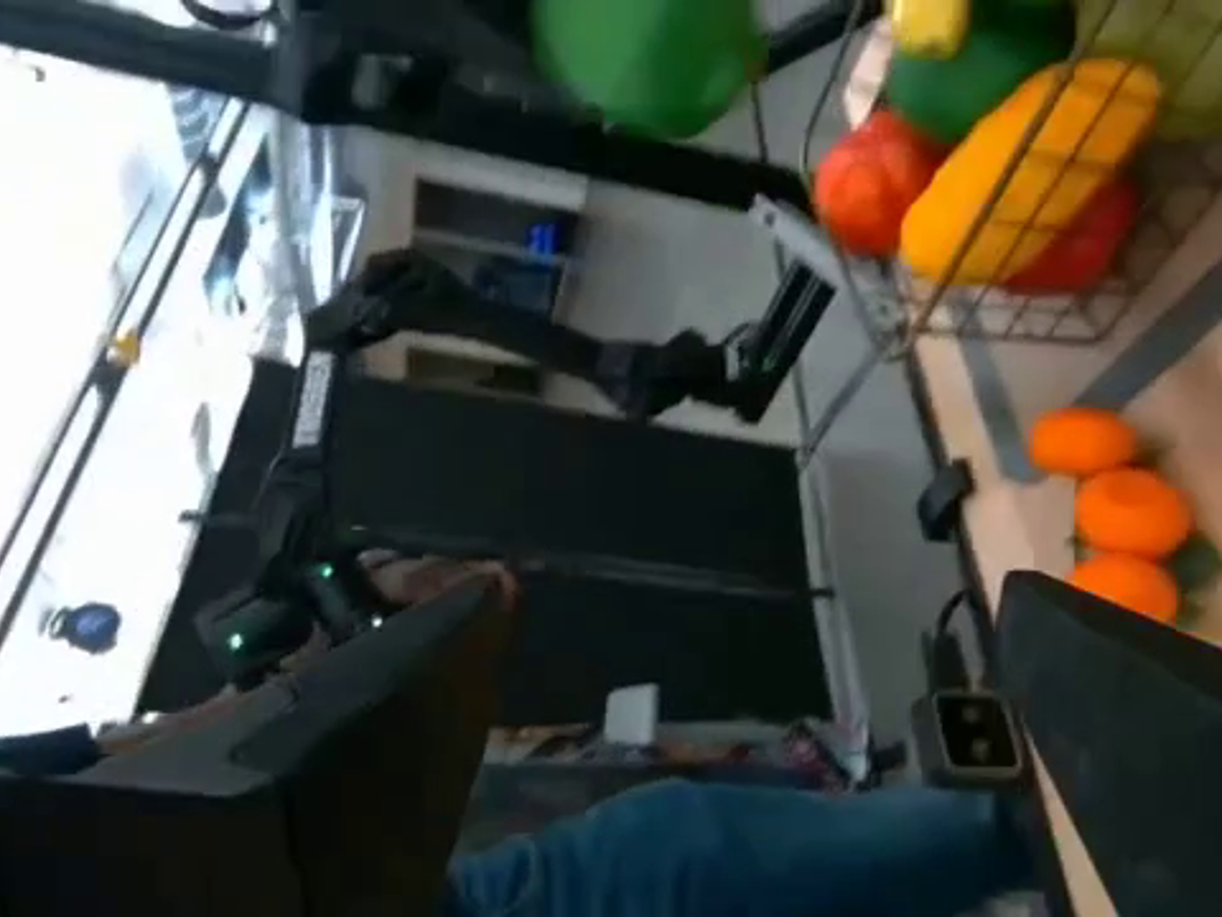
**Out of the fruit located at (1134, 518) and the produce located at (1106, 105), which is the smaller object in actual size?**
The fruit

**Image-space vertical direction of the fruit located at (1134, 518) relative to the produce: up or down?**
Down

